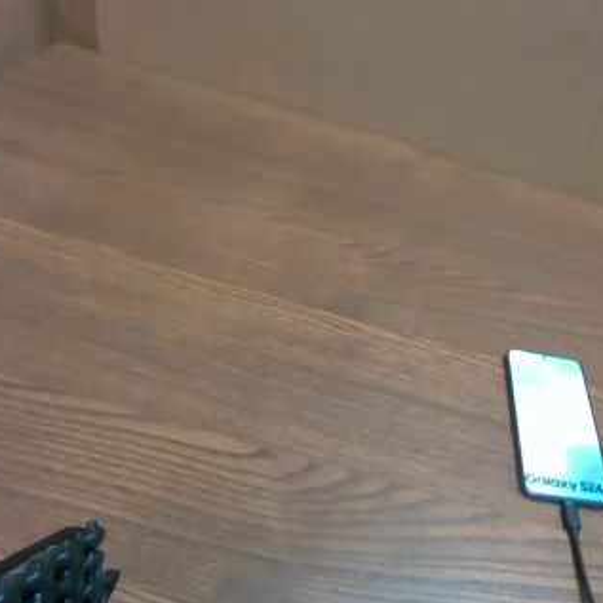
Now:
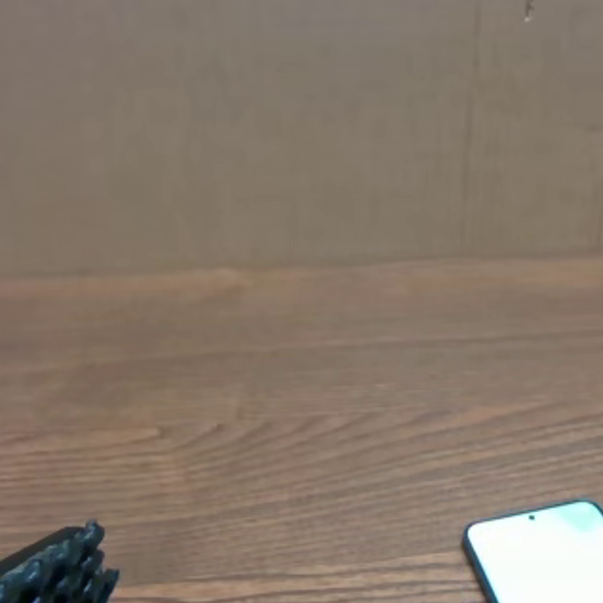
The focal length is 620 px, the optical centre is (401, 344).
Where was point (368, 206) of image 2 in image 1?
[516, 133]
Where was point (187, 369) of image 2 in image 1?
[372, 210]
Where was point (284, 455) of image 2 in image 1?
[422, 281]
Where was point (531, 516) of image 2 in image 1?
[544, 357]
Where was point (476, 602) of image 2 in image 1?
[502, 383]
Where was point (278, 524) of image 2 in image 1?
[413, 314]
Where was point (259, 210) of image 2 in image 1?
[441, 110]
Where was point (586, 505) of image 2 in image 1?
[576, 363]
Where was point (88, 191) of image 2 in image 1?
[333, 59]
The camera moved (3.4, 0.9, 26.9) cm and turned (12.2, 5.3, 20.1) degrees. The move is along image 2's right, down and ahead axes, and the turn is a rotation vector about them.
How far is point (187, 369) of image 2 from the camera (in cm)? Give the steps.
Same point in image 1: (372, 210)
Lens distortion: small
With the camera's turn undone = (372, 210) rotated by (-12.2, -5.3, -20.1) degrees = (295, 369)
Parallax in x = 295 − 187 = 108 px
Pixels from centre = 295 − 401 = -106 px
Depth = (focal length × move right − pixels from centre × move ahead) / parallax = (620 × 3.4 − (-106) × 26.9) / 108 = (2108 − (-2851.4)) / 108 = 4959.4 / 108 = 45.9 cm
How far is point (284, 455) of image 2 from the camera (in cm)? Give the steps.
Same point in image 1: (422, 281)
Lens distortion: small
With the camera's turn undone = (422, 281) rotated by (-12.2, -5.3, -20.1) degrees = (366, 418)
Parallax in x = 366 − 284 = 82 px
Pixels from centre = 366 − 401 = -35 px
Depth = (focal length × move right − pixels from centre × move ahead) / parallax = (620 × 3.4 − (-35) × 26.9) / 82 = (2108 − (-941.5)) / 82 = 3049.5 / 82 = 37.2 cm
